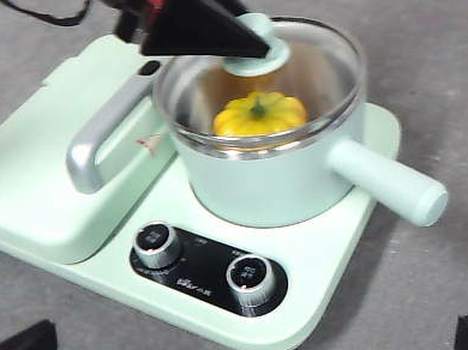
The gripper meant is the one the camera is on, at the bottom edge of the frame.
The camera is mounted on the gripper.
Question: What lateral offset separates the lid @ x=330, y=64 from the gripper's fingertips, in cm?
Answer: Right by 5.8 centimetres

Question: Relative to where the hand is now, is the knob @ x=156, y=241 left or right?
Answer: Left

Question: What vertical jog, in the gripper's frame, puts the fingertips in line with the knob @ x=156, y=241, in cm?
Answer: Down by 10.2 centimetres

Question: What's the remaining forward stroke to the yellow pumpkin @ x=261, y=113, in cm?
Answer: 33.4 centimetres

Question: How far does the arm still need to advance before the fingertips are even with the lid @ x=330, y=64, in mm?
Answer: 325 millimetres

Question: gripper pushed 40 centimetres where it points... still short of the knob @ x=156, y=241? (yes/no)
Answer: No

